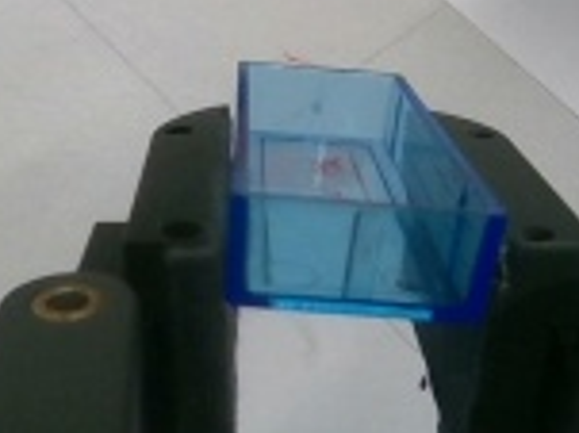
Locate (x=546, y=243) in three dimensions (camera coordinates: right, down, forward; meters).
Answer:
(0.027, 0.003, 0.087)

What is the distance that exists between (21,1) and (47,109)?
36 millimetres

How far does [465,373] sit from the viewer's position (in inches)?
3.68

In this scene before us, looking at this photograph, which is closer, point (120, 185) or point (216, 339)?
point (216, 339)

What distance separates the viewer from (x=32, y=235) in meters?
0.19

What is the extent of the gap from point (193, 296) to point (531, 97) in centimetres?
19.0

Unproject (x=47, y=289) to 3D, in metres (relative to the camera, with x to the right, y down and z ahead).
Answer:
(-0.024, 0.007, 0.082)

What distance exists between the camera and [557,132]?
0.807ft

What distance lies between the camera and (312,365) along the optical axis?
0.627 feet

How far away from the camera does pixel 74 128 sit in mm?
208

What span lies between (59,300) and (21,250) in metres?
0.11

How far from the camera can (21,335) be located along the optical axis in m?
0.07

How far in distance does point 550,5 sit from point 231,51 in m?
0.11

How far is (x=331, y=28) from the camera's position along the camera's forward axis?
9.64 inches

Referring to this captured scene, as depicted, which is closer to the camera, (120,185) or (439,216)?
(439,216)

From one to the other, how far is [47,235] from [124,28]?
2.62 inches

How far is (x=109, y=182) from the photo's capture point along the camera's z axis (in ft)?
0.66

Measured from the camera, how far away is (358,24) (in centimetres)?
24.8

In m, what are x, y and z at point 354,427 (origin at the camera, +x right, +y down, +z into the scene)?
(0.015, 0.048, 0.186)

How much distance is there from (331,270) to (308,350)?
105 mm
